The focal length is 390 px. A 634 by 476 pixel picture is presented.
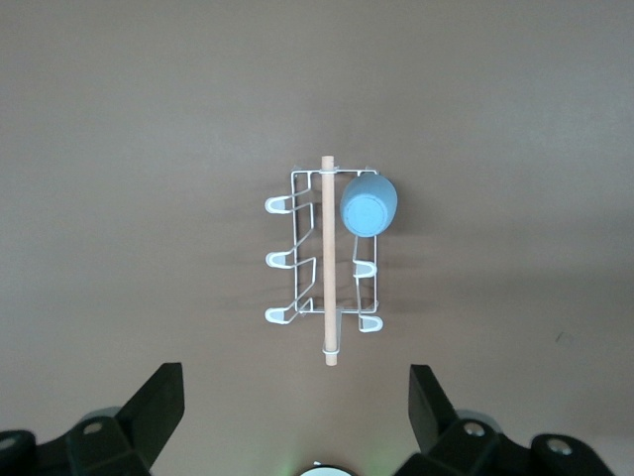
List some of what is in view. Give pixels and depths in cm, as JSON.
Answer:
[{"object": "wooden dowel", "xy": [327, 266], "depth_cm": 44.9}, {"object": "cup", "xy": [369, 205], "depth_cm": 44.4}]

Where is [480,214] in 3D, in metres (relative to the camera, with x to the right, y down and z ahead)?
(0.249, -0.043, 0.593)

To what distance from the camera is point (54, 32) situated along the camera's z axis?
603 mm

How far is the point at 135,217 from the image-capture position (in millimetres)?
642

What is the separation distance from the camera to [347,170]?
1.945ft

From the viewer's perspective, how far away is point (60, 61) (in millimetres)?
610

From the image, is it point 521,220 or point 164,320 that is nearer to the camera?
point 521,220

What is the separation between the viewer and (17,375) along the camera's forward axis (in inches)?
28.10

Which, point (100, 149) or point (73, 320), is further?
point (73, 320)

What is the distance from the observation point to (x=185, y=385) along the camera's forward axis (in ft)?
2.255

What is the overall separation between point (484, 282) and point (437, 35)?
380 millimetres

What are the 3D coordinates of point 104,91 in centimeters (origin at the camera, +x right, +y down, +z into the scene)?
(-34.6, -24.2, 61.1)

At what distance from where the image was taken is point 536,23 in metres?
0.541

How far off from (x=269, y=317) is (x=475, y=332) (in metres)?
0.350

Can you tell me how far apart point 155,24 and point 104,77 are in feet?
0.386

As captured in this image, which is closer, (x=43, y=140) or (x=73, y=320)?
(x=43, y=140)

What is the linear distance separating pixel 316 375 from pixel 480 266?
1.078 feet

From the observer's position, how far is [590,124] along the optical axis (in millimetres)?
557
